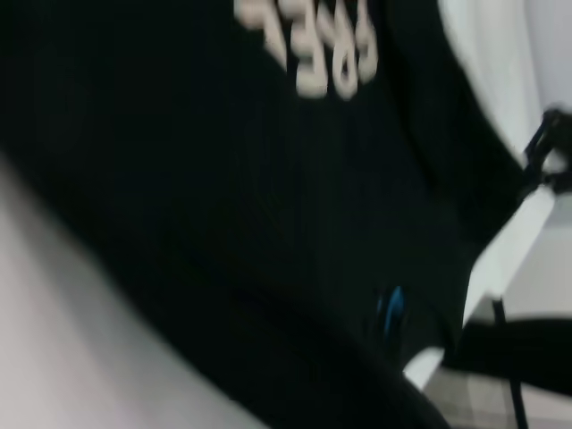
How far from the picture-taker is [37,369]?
0.159 meters

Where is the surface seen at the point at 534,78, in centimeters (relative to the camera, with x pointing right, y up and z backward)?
(36.7, 20.1, -79.6)

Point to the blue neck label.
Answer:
[390,313]

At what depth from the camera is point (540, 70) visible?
79.9 centimetres

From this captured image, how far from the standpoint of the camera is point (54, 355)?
0.533ft

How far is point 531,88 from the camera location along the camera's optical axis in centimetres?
77.7

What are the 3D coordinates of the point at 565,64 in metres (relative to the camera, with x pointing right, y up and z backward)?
(0.406, 0.217, -0.782)

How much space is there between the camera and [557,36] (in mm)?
775

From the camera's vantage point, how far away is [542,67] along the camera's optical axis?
2.611 ft

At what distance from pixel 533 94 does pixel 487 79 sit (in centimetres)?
23.5

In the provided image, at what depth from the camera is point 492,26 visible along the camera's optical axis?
2.117 feet

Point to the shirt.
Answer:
(178, 178)

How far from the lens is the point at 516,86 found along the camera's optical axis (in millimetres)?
708

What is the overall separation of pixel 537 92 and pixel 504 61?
0.166 m
